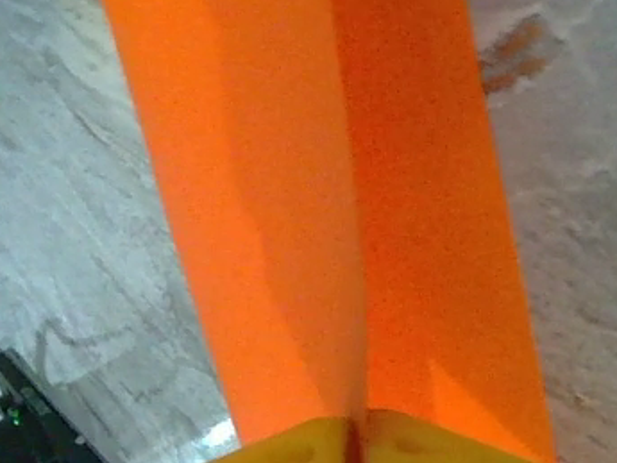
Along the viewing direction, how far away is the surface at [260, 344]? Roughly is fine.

About 15 centimetres

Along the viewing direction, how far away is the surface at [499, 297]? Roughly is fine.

About 9 centimetres

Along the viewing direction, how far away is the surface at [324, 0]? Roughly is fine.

About 9 centimetres

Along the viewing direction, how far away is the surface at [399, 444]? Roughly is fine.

About 8 centimetres

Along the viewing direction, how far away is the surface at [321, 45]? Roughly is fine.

About 10 centimetres

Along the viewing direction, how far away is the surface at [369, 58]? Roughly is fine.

About 9 centimetres

